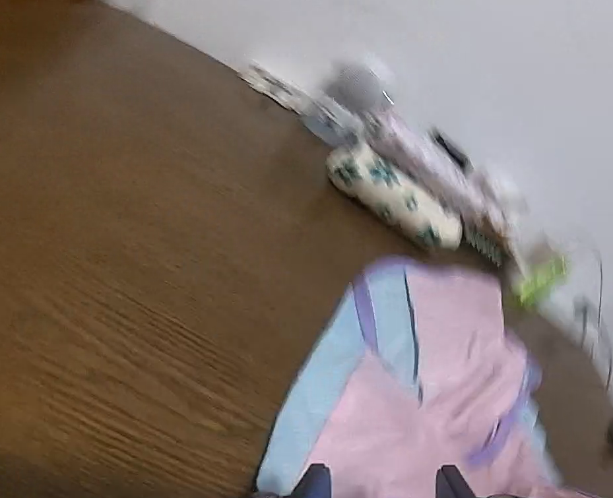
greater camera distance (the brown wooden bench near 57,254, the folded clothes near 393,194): folded clothes
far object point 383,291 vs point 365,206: point 365,206
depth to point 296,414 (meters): 0.222
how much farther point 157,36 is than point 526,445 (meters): 0.251
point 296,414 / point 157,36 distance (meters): 0.528
